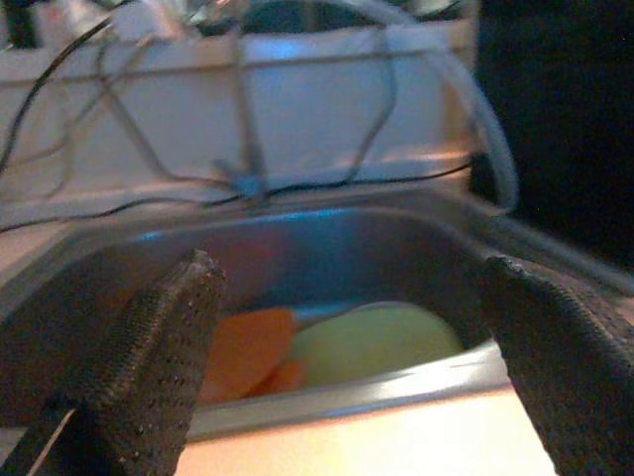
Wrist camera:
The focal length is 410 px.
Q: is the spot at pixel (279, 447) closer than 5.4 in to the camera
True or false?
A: False
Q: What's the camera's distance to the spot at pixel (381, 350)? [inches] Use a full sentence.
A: Relative to the camera, the spot at pixel (381, 350) sits at a depth of 18.5 in.
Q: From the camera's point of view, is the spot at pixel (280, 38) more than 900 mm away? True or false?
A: False
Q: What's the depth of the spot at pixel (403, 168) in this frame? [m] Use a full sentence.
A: The spot at pixel (403, 168) is at a depth of 0.647 m.
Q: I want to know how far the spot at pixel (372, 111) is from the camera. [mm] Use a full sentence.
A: Measured from the camera, the spot at pixel (372, 111) is 608 mm away.
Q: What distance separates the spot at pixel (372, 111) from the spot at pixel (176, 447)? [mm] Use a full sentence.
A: The straight-line distance between the spot at pixel (372, 111) and the spot at pixel (176, 447) is 593 mm.
